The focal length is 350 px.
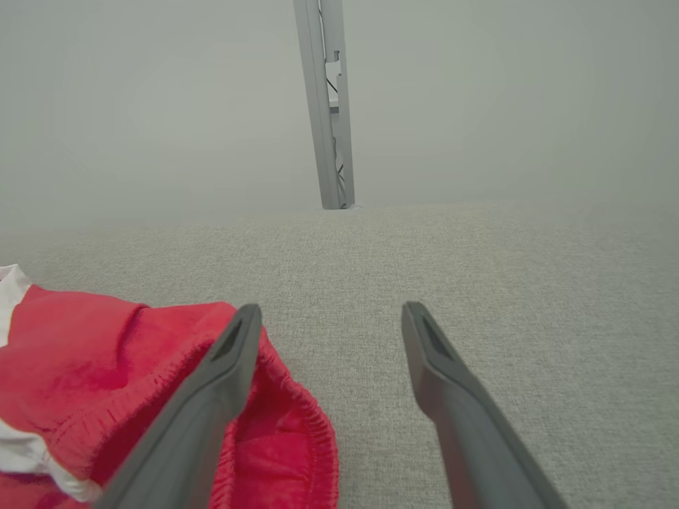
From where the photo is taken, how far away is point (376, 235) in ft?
1.089

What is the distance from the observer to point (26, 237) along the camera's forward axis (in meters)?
0.423

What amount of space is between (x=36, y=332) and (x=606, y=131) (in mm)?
770

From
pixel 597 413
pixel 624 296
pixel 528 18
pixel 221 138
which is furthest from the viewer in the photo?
pixel 221 138

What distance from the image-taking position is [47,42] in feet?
1.920

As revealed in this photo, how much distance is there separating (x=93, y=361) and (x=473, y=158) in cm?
63.6

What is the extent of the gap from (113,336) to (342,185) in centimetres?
56.8

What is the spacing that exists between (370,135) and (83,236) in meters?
0.470

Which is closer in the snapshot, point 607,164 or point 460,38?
point 460,38

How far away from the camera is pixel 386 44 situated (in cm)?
56.4

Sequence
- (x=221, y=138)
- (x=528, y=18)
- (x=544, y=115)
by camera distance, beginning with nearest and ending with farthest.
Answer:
1. (x=528, y=18)
2. (x=544, y=115)
3. (x=221, y=138)

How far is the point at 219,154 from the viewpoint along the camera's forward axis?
665mm

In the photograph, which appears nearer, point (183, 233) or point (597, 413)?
point (597, 413)

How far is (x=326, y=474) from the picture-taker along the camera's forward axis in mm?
128

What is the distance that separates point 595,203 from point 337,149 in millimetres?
418

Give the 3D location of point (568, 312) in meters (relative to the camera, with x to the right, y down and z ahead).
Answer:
(0.145, 0.037, 0.221)

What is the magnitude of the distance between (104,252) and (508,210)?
0.415 metres

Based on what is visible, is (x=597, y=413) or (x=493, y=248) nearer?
(x=597, y=413)

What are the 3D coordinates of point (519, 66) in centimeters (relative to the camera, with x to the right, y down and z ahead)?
(27.6, -28.8, 55.9)

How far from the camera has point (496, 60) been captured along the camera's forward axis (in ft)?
1.833

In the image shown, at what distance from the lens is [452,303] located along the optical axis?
0.234 metres

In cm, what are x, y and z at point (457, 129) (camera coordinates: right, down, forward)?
(20.0, -21.3, 61.4)

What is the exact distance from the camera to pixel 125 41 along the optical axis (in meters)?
0.580
